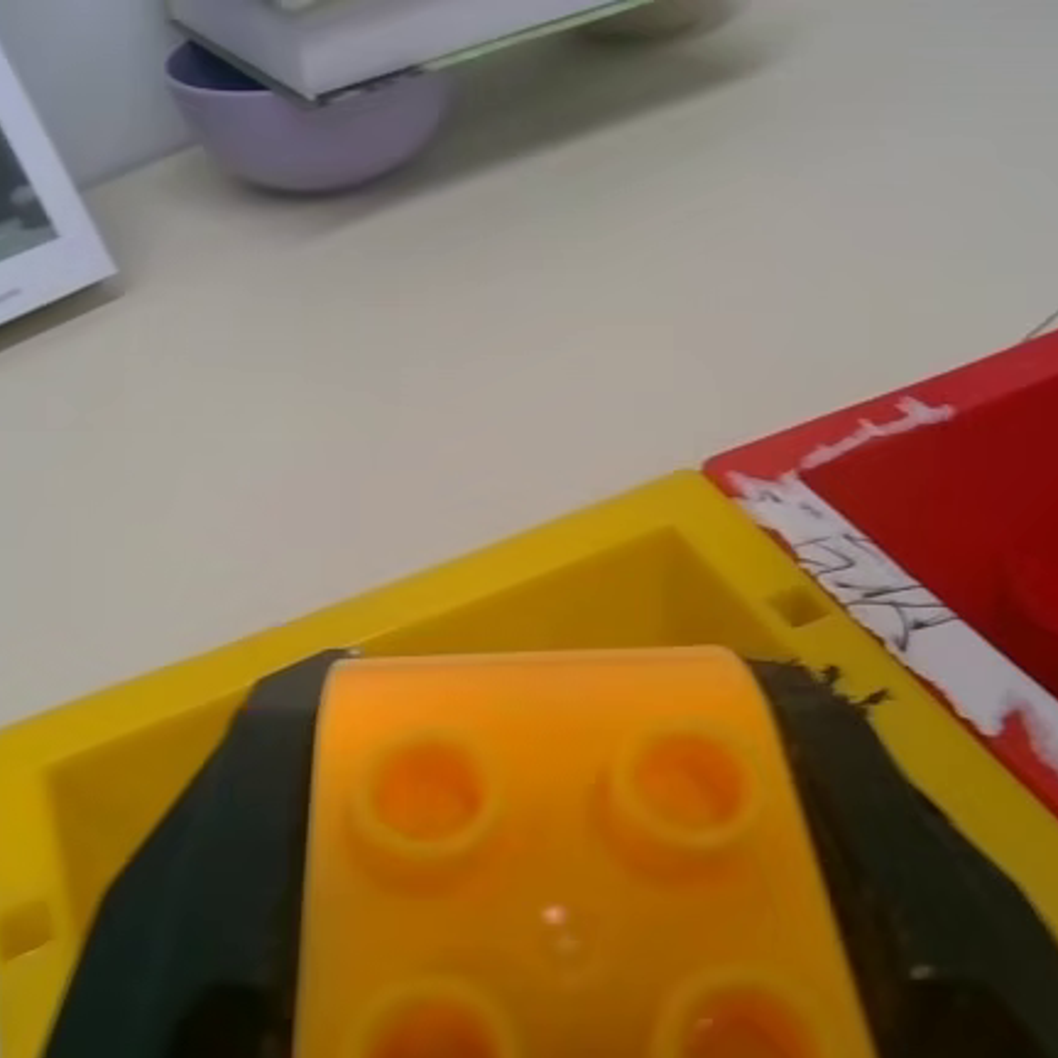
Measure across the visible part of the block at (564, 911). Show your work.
True span ≈ 3.6 cm
Edges: (304, 911), (831, 911)
Span in the image = 831 - 304 = 527 px
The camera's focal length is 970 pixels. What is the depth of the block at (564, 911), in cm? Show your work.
Distance from the camera = focal length * true span / span in the image = 970 * 3.6 / 527 = 6.6 cm
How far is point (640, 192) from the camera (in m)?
0.397
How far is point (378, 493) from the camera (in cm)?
28.6
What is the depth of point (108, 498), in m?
0.304
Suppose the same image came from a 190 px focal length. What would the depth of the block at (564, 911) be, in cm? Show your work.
Distance from the camera = focal length * true span / span in the image = 190 * 3.6 / 527 = 1.3 cm
